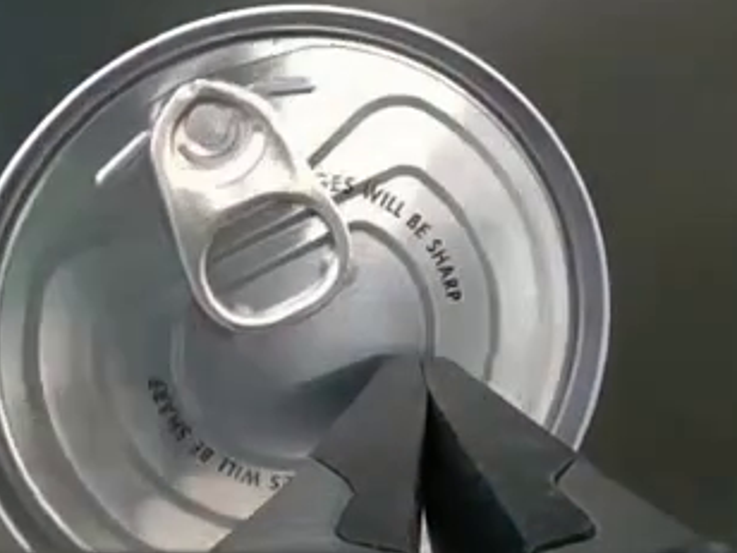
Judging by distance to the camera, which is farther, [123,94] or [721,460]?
[721,460]

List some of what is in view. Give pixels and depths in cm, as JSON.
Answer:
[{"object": "lone silver-lid tin", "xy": [283, 288], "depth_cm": 11.8}]

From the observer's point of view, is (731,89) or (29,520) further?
(731,89)

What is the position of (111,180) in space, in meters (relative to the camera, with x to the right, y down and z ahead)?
(-0.039, -0.015, 0.117)

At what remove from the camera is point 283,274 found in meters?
0.118

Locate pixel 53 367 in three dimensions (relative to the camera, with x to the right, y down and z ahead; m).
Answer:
(-0.048, 0.014, 0.116)

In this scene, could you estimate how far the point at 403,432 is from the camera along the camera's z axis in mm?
81

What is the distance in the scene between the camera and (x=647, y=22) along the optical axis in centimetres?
13.6

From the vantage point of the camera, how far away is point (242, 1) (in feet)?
0.398

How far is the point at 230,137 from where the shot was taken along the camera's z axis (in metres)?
0.119

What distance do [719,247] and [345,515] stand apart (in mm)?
114

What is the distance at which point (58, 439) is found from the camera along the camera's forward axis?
11.6 cm

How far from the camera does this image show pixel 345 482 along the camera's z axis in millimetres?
69

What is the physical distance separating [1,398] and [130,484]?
0.023 meters

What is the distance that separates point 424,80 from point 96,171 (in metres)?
0.053

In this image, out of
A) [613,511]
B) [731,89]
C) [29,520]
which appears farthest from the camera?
[731,89]

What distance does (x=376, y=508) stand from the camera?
0.212 feet

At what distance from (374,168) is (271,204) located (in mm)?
17
